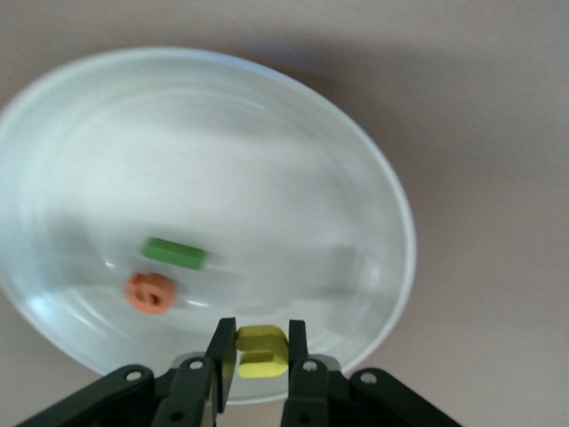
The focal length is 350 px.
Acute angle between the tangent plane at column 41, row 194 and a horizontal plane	39 deg
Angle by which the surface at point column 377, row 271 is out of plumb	48 deg
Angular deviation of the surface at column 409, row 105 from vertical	90 deg
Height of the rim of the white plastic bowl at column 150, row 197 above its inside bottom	24 mm
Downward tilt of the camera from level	61 deg
